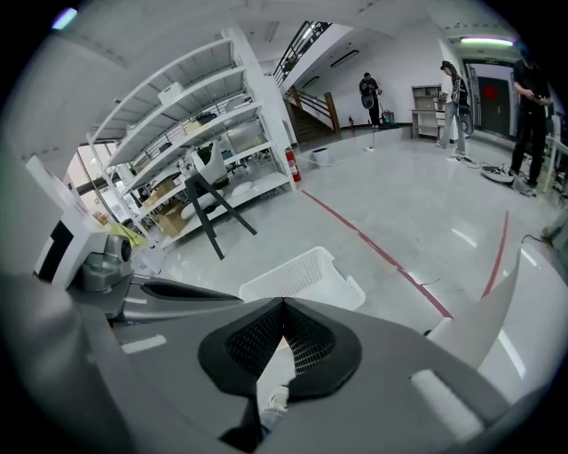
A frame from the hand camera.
Please compare the spot at (351, 171) and the basket located at (302, 274) and say which is nearer to the camera.
basket located at (302, 274)
How far away does the spot at (350, 193) sit from the point where this was shot, in cm? No need to be exact.
109
what is distance of the spot at (268, 215) to the camera
[cm] No need to be exact.
130
